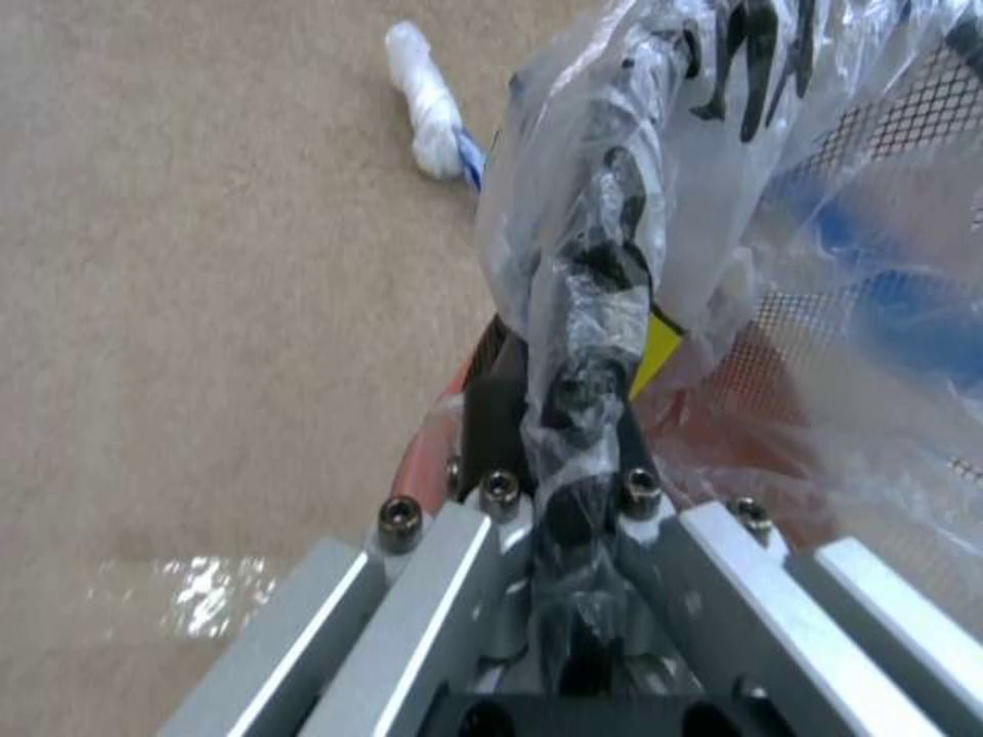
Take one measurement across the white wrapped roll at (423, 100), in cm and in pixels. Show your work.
True size ≈ 4.8 cm
Edges: (406, 106), (450, 93)
Size in pixels = √((450 − 406)² + (106 − 93)²) = 46 px
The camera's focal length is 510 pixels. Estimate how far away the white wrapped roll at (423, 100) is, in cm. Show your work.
Depth = focal length × true size / size in pixels = 510 × 4.8 / 46 = 53.2 cm
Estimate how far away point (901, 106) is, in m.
0.140
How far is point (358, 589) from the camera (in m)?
0.082
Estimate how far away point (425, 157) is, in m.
0.529
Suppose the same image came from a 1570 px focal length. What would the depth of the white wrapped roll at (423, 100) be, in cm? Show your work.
Depth = focal length × true size / size in pixels = 1570 × 4.8 / 46 = 163.8 cm
